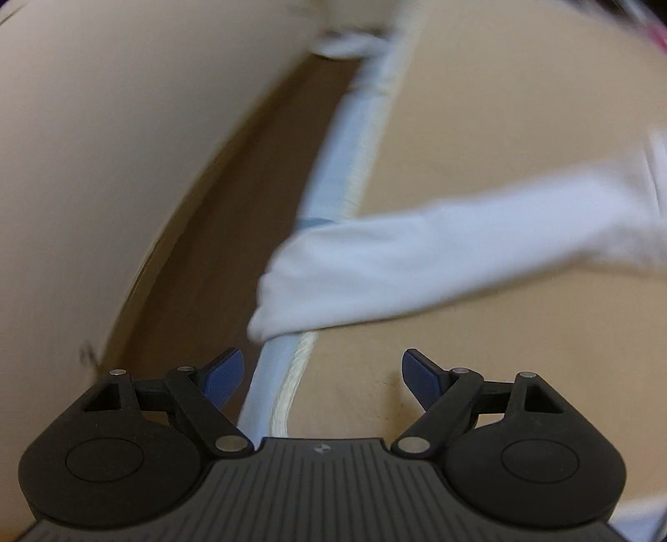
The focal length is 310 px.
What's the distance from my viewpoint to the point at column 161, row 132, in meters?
It's about 0.969 m away.
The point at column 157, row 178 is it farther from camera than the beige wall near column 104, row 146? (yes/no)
yes
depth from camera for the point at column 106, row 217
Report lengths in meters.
Approximately 0.884 m.
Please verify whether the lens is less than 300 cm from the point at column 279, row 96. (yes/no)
yes
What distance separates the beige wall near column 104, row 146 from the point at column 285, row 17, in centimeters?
My estimate is 119.2 cm.
